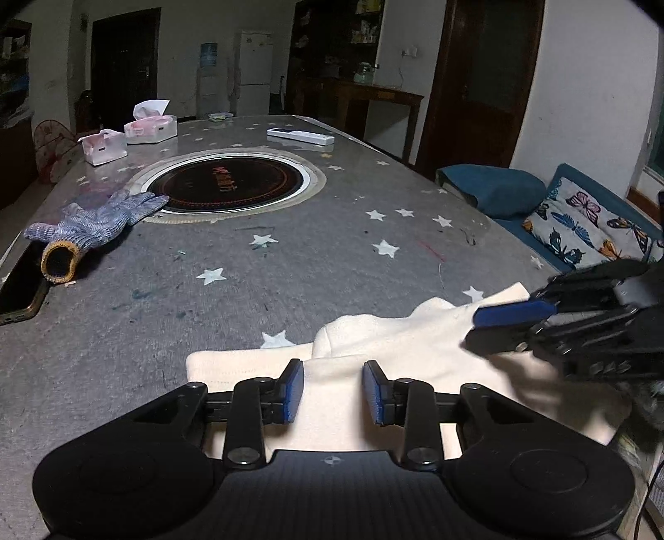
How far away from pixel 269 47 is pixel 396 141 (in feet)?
8.478

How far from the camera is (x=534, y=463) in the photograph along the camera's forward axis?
0.048m

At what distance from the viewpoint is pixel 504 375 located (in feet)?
0.560

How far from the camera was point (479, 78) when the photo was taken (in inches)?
67.05

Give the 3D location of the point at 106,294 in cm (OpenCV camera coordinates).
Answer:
(-18.8, 0.2, 20.4)

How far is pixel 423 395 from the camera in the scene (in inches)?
3.67

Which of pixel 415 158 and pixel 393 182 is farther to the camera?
pixel 415 158

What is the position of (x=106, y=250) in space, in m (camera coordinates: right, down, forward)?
(-0.231, -0.042, 0.248)

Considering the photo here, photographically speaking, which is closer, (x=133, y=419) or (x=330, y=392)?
(x=133, y=419)

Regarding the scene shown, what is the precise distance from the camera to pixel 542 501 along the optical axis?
37 mm

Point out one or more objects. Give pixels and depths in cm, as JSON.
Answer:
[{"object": "desk", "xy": [332, 258], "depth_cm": 27.8}, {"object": "round hob", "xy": [228, 182], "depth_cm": 40.7}, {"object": "knit glove", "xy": [96, 224], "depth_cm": 25.2}, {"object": "cream garment", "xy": [394, 353], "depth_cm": 17.2}]

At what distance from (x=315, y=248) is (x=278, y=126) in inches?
24.65

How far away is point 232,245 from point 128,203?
0.573 ft

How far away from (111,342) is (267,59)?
4.621m

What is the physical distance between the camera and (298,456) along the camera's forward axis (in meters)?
0.060

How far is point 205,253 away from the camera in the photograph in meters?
0.261

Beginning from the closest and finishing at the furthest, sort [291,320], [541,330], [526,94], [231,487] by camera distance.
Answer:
[231,487]
[541,330]
[291,320]
[526,94]

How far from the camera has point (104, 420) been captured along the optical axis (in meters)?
0.130
